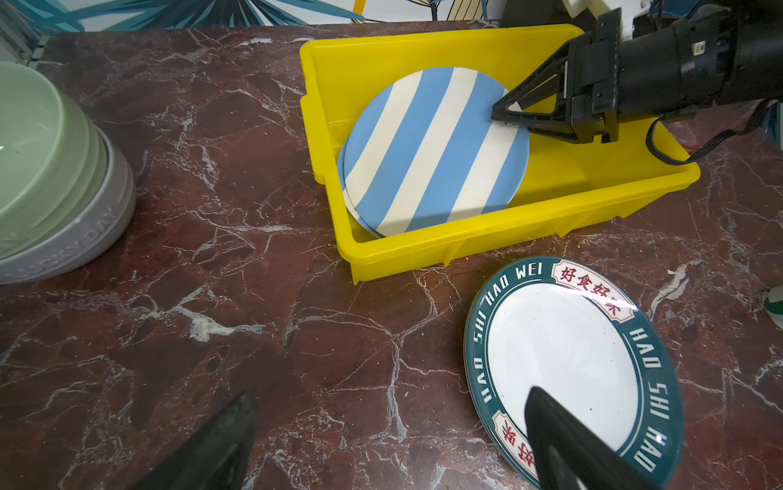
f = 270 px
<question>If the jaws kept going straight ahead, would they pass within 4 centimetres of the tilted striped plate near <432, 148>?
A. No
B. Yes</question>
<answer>A</answer>
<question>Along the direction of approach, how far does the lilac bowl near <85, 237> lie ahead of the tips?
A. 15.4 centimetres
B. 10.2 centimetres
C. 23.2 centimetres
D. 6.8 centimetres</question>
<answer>A</answer>
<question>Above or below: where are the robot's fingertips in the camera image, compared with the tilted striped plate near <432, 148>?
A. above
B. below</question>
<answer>B</answer>
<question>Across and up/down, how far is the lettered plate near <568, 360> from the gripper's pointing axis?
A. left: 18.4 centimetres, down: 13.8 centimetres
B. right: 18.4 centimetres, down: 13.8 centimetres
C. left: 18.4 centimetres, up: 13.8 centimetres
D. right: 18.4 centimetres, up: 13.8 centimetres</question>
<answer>B</answer>
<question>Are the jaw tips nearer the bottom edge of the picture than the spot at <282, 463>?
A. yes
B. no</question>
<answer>B</answer>
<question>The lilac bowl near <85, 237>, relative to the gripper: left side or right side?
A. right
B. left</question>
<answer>B</answer>
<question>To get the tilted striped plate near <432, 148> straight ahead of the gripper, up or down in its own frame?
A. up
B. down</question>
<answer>A</answer>
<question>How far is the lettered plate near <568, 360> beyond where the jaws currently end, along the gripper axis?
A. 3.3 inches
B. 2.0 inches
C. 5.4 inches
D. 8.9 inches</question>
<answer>C</answer>
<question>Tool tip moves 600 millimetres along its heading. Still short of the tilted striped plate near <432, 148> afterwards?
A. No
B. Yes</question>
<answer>A</answer>
